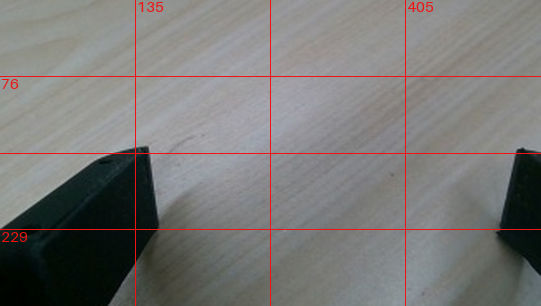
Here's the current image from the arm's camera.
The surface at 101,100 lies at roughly 12 centimetres from the camera.
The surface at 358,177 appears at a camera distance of 10 centimetres.
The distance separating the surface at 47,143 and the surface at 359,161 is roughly 10 centimetres.
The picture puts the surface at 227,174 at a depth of 11 centimetres.
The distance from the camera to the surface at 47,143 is 11 centimetres.
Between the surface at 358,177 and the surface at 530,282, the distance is 5 centimetres.
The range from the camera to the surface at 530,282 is 9 centimetres.
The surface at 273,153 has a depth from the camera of 11 centimetres.
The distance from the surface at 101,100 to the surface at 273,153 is 6 centimetres.
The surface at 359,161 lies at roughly 11 centimetres from the camera.
